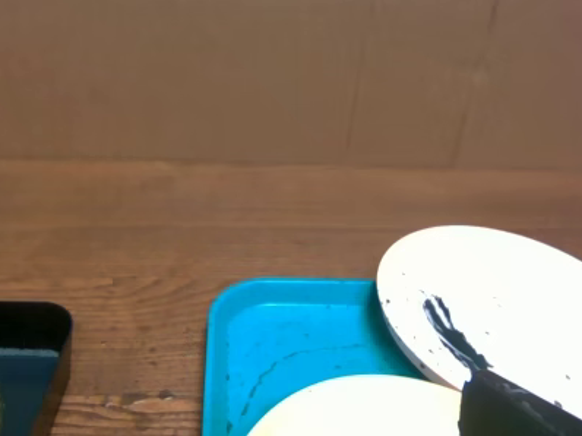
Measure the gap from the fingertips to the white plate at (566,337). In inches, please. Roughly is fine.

13 in.

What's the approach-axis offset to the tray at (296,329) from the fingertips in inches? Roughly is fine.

8 in.

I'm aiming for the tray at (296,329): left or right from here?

Right.

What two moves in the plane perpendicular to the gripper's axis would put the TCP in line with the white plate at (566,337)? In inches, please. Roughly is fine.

Right by 9 in, then down by 6 in.

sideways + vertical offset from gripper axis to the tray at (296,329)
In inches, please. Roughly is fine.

Right by 2 in, then down by 6 in.

